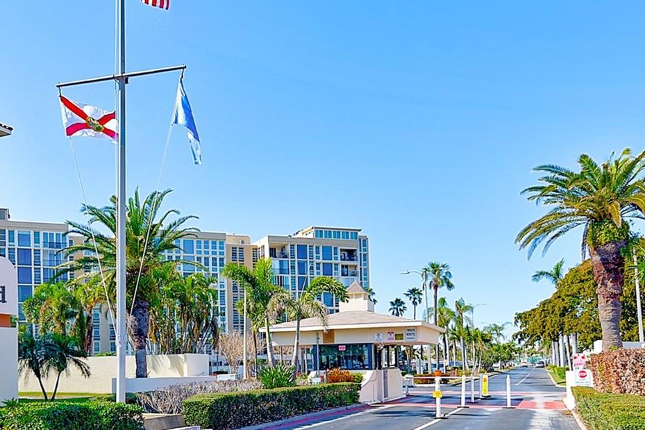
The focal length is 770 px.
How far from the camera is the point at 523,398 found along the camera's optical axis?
40.3 meters

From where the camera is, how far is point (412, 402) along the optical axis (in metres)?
35.6

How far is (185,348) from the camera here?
58249 mm

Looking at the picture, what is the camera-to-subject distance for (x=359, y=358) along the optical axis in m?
43.3

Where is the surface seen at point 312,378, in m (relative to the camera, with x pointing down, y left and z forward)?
(8.64, 0.54, 40.50)

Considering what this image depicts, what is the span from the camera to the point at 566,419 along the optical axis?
26.2m

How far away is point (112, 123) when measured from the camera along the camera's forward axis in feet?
57.1

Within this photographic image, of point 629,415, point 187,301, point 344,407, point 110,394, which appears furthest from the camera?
point 187,301

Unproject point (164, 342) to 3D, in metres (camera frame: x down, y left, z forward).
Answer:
(9.66, 11.90, 56.85)

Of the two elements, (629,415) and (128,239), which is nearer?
(629,415)

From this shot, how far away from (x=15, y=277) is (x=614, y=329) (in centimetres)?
2488

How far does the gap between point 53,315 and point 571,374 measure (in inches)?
1340

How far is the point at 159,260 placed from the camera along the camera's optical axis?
3800 centimetres

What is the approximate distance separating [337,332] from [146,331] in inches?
443

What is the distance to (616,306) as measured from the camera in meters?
32.9

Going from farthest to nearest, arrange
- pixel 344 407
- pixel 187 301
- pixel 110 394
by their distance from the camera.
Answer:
pixel 187 301, pixel 110 394, pixel 344 407

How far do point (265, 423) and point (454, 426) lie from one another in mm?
5502

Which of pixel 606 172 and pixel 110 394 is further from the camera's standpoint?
pixel 110 394

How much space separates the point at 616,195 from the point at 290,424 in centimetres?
1709

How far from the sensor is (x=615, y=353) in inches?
961

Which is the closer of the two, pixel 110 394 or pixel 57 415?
pixel 57 415

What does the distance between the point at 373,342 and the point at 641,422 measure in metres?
31.1

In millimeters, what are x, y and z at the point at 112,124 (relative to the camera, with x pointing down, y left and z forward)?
(-2081, 4828, 17378)
